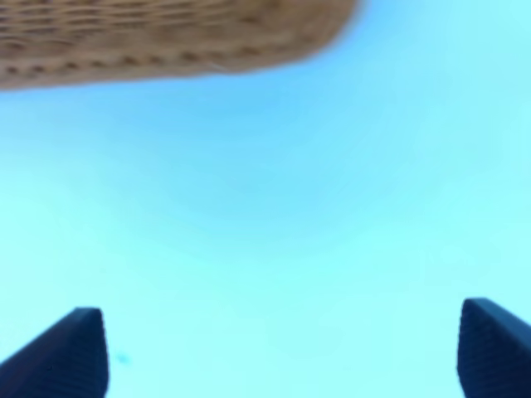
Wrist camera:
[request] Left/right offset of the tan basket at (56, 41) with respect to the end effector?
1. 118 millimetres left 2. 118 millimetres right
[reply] 1.
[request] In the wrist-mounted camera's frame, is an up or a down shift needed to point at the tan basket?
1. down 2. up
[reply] 2.
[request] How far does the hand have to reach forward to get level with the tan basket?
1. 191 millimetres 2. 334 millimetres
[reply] 1.
